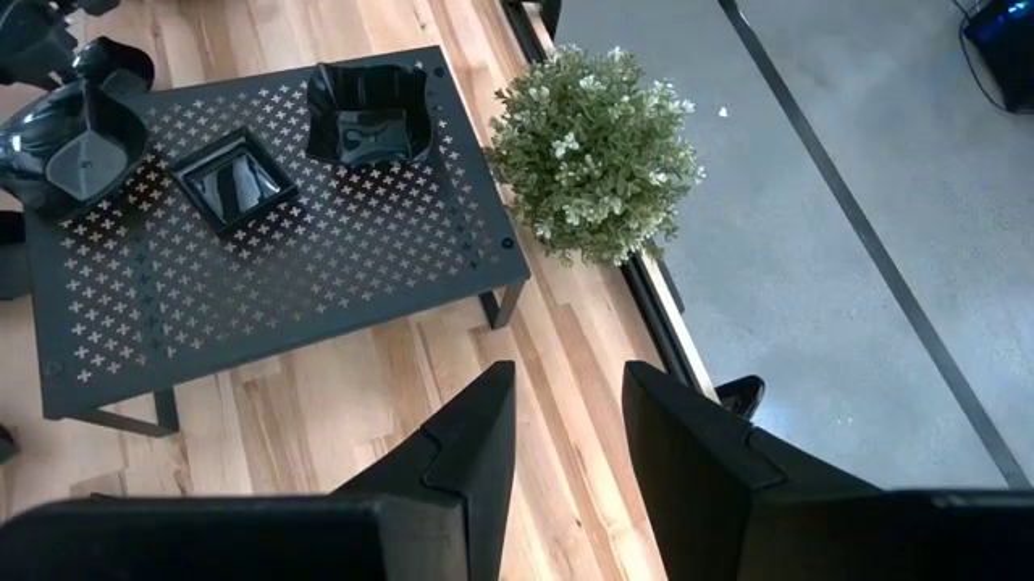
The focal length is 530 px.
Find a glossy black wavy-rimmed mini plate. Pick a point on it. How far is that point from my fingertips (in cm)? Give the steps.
Where the fingertips would meet: pixel (577, 381), depth ≈ 10.9 cm
Glossy black wavy-rimmed mini plate: pixel (367, 102), depth ≈ 41.4 cm
Ahead = object depth - fingertip depth = 41.4 - 10.9 = 30.5 cm
Right of the fingertips ≈ -13.7 cm
Down from the fingertips ≈ -16.9 cm
Straight-line distance = sqrt(ahead^2 + right^2 + down^2) = sqrt(30.5^2 + (-13.7)^2 + (-16.9)^2) = 37.5 cm
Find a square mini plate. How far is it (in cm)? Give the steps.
Pixel: (231, 179)
Edges: (193, 204), (271, 155)
Size in the image = sqrt((271 - 193)^2 + (204 - 155)^2) = 92 px
Actual size ≈ 6.1 cm
Distance from the camera = focal length * actual size / size in the image = 530 * 6.1 / 92 = 35.1 cm
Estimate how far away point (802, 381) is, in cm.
149.2
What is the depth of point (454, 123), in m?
0.435
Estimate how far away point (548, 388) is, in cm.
52.5
